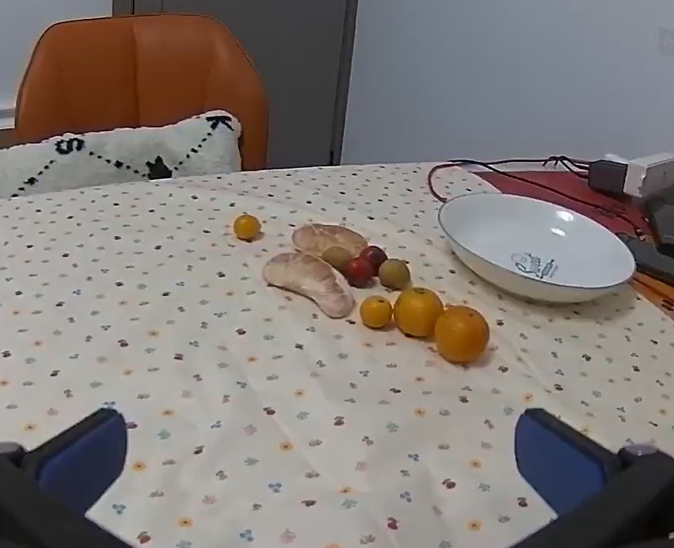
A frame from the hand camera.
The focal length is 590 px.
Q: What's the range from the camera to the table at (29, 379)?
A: 0.358 m.
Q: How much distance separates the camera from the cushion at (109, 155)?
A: 0.910 m.
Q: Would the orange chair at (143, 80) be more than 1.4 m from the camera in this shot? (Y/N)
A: N.
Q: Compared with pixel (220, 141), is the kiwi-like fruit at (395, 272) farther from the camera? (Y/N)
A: N.
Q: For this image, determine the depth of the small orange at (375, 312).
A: 0.455 m.
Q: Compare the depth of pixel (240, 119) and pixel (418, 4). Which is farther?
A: Pixel (418, 4).
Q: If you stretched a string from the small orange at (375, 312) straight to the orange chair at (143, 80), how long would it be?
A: 0.809 m.
